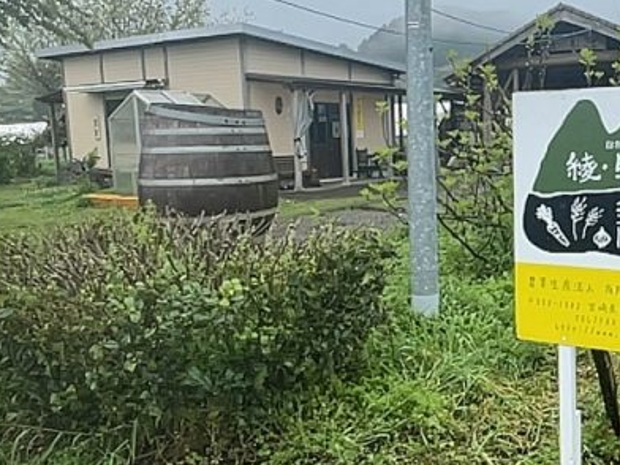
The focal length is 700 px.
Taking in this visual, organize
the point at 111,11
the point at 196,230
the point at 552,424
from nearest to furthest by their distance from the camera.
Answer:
the point at 552,424, the point at 196,230, the point at 111,11

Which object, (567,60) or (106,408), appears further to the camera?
(567,60)

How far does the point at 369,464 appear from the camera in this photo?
236 centimetres

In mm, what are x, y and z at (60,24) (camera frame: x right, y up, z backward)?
(-3389, 3002, -11216)

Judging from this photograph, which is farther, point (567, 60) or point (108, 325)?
point (567, 60)

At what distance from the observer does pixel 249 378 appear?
102 inches

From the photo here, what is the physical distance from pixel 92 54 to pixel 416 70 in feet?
45.7

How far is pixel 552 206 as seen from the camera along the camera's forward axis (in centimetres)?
196

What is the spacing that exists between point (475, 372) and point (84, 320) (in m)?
1.45

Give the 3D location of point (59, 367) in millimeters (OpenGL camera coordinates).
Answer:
(-812, -462, -2685)

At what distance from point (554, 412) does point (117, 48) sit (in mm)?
14582

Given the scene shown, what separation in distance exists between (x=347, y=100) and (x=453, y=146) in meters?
11.6

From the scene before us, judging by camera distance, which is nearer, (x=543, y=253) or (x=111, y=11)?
(x=543, y=253)

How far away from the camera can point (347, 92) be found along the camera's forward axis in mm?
15938

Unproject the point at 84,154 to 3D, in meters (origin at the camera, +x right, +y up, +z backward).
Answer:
(-4.53, 1.68, -16.52)

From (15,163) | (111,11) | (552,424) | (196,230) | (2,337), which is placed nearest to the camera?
(552,424)

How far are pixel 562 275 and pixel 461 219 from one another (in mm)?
2463

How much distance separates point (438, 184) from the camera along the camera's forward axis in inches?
173

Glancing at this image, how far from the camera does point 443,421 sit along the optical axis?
98.9 inches

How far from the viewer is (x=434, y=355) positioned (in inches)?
119

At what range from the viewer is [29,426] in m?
3.00

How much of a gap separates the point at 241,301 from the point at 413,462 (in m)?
0.80

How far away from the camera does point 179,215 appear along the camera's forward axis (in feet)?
13.6
